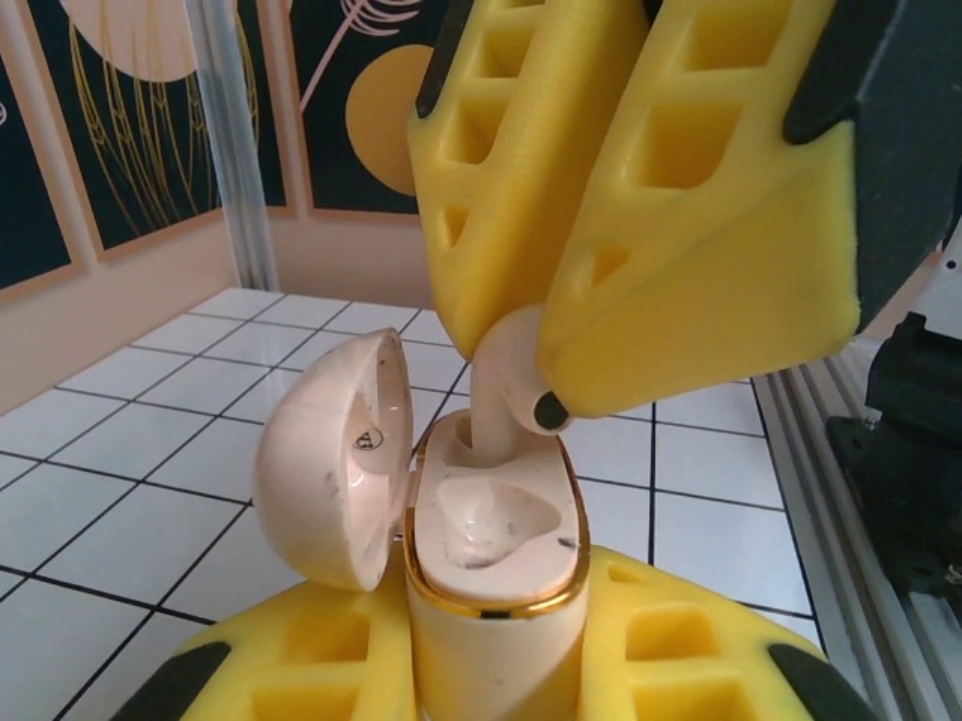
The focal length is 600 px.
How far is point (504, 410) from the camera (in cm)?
8.4
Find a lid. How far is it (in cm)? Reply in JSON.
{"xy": [332, 464], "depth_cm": 6.1}
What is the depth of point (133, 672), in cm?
33.3
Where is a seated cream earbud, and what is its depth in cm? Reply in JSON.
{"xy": [513, 401], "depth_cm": 7.7}
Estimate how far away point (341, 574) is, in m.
0.065
